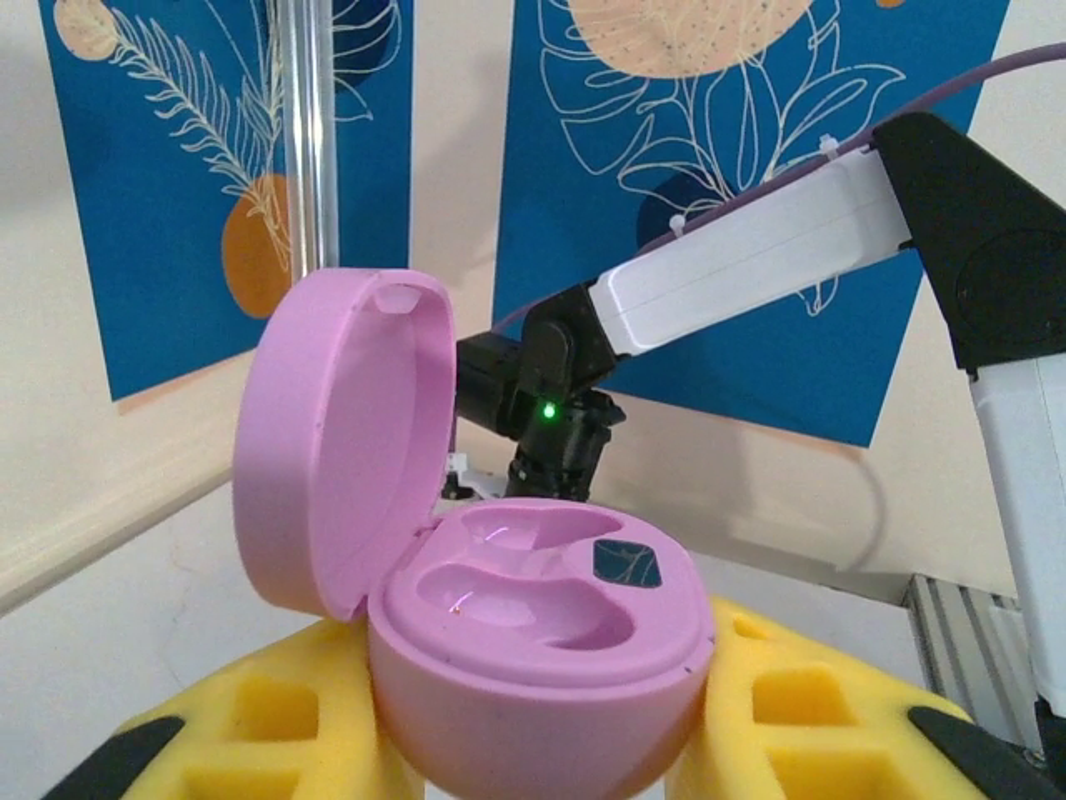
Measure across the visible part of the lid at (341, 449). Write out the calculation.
Physical size ≈ 3.6 cm
Endpoints: (321, 613), (363, 271)
Size in pixels = √((363 − 321)² + (613 − 271)²) = 345 px
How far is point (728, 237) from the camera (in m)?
0.362
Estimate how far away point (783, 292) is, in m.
0.358
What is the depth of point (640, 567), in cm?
8.2
